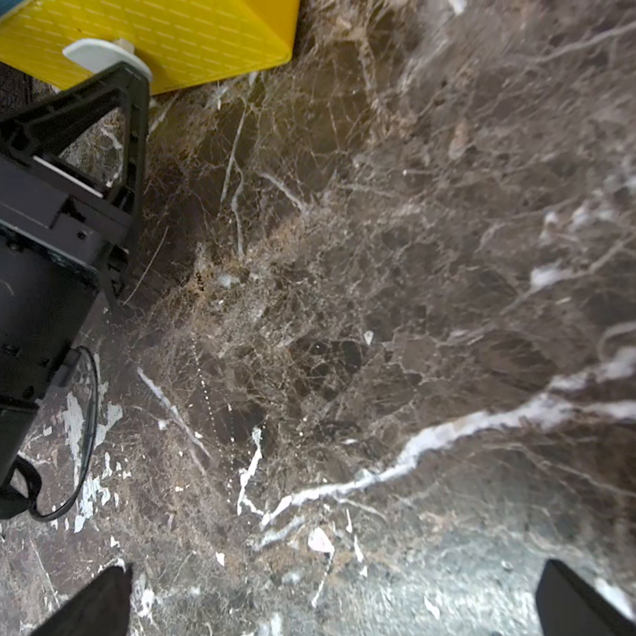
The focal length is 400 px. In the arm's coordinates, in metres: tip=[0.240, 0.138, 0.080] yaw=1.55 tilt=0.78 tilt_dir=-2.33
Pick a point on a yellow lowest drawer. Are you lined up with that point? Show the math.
Yellow lowest drawer: at (200, 40)
Spot straight below the gripper: (438, 510)
Error right in the picture ~ -0.097 m
Error up in the picture ~ 0.189 m
Picture right, in the arm's axes = (cos(yaw), sin(yaw)) = (cos(1.55), sin(1.55)) = (0.021, 1.000)
Picture up, in the arm's axes = (-sin(yaw), cos(yaw)) = (-1.000, 0.021)
Move = error right * picture right + error up * picture up = -0.097 * (0.021, 1.000) + 0.189 * (-1.000, 0.021) = (-0.191, -0.093) m
Target = tip + move = (0.240, 0.138) + (-0.191, -0.093) = (0.049, 0.045) m
Distance to move = sqrt((-0.191)**2 + (-0.093)**2) = 0.212 m
Lined up (within 0.02 m)? 0.212 >= 0.02, so no
